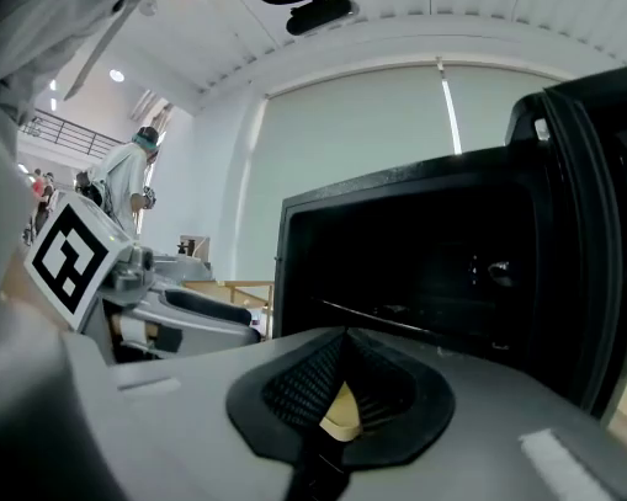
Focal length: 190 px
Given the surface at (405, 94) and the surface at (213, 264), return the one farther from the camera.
surface at (213, 264)
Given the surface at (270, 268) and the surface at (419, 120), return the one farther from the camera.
surface at (270, 268)
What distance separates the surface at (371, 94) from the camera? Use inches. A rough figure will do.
45
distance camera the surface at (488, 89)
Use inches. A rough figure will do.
28
